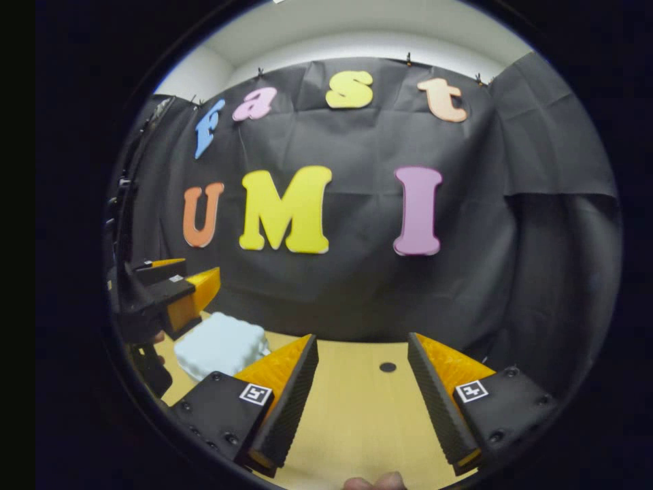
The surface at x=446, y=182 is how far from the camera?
Depth: 62.3 cm.

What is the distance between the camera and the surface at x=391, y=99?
The depth is 66.2 cm.

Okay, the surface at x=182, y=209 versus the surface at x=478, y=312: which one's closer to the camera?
The nearer one is the surface at x=478, y=312.

